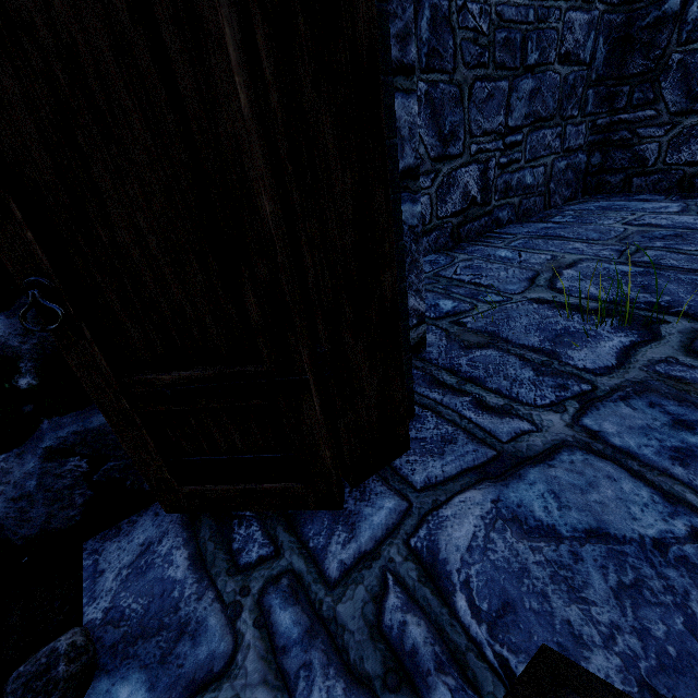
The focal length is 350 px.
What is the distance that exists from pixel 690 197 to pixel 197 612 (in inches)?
289

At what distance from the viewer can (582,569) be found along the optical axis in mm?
1166

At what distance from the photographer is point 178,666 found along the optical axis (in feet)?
3.60

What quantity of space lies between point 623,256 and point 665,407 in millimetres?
2434

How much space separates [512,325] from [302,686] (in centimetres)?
241

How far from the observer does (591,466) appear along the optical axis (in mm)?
1499

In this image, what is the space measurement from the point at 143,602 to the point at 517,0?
6091 mm

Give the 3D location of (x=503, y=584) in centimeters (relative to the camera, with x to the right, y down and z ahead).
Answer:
(51, 78, 116)

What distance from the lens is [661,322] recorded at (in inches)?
93.5

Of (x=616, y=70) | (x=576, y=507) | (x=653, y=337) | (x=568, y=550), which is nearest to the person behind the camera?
(x=568, y=550)

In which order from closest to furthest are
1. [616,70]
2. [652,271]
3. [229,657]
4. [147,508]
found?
[229,657], [147,508], [652,271], [616,70]

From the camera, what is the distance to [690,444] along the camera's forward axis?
1.52 m

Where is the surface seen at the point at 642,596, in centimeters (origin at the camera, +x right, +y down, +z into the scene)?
(91, 77, 108)

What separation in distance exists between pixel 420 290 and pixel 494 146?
343cm

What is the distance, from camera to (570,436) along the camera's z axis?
165 cm

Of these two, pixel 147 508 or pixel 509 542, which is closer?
pixel 509 542

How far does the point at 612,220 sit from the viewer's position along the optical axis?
15.1 ft

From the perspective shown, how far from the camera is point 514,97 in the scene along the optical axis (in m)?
4.37

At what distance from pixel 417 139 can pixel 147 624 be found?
7.93ft

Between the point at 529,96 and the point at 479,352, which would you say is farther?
the point at 529,96

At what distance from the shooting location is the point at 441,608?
3.71 feet

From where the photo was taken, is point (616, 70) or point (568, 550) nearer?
point (568, 550)

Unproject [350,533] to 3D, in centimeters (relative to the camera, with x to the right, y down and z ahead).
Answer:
(1, 74, 139)
